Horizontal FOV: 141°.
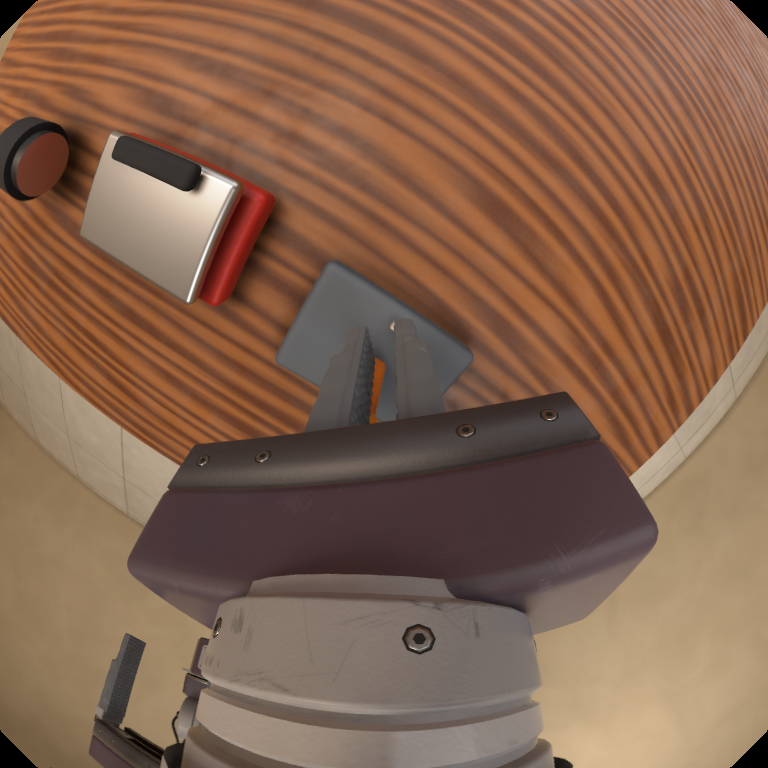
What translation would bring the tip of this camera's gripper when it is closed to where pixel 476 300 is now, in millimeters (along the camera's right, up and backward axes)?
(76, 43, -58)

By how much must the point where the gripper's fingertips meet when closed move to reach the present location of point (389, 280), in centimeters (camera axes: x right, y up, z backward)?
(0.4, 5.6, -5.2)

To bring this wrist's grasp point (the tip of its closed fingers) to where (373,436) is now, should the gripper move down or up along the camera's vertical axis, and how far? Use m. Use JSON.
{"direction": "down", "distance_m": 0.038}

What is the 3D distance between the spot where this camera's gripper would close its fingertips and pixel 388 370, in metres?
0.070

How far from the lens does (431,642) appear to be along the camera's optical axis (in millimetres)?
28

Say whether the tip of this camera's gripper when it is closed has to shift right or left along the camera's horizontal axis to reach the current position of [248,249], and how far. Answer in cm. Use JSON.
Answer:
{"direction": "left", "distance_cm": 10.4}

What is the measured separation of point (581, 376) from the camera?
0.903 ft

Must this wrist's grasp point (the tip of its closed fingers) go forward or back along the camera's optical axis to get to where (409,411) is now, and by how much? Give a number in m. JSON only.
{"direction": "back", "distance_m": 0.087}

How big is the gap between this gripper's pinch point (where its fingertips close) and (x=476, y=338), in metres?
0.110

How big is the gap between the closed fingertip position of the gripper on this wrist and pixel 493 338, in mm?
122

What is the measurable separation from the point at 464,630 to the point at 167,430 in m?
0.410

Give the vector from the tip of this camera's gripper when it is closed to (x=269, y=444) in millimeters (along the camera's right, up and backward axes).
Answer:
(-31, -42, 106)

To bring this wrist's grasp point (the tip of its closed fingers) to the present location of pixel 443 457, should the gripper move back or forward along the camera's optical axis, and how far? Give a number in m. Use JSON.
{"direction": "back", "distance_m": 0.121}

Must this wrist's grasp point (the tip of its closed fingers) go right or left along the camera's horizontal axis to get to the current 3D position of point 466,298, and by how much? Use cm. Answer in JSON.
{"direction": "right", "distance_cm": 6.7}

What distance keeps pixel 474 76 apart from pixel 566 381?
0.949ft

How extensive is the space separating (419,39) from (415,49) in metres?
0.011

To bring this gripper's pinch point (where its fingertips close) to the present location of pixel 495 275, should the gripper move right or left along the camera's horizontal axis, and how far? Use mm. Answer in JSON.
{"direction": "right", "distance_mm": 90}

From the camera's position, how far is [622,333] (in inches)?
9.78

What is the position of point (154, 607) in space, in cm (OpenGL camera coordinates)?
(-176.7, -172.1, -148.9)

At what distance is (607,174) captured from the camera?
0.570ft
